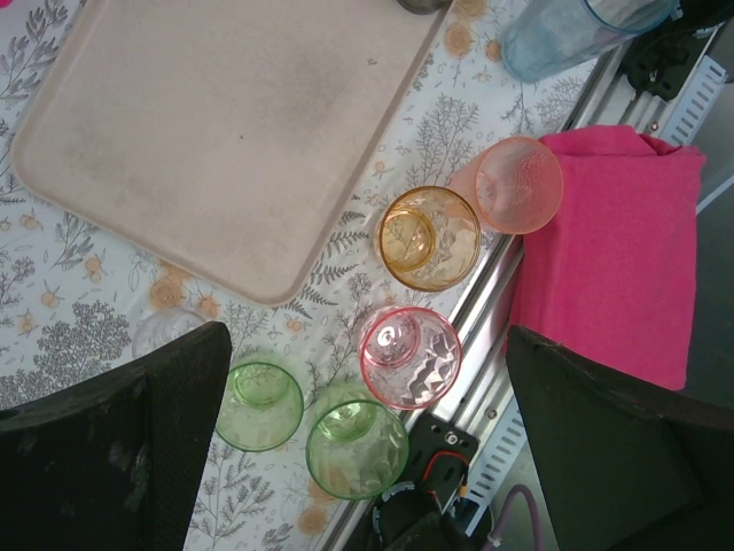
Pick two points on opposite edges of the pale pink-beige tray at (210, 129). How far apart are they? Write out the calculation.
Actual span: about 27.3 cm
Opposite edges: (77, 22), (363, 168)
Span in pixels = sqrt((363 - 77)^2 + (168 - 22)^2) = 321 px
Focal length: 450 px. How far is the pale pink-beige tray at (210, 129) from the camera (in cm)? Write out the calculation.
Distance = focal length * actual span / span in pixels = 450 * 27.3 / 321 = 38.3 cm
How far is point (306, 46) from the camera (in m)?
0.411
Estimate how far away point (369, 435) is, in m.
0.446
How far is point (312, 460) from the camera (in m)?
0.359
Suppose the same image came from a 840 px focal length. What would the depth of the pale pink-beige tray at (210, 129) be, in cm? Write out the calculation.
Distance = focal length * actual span / span in pixels = 840 * 27.3 / 321 = 71.4 cm
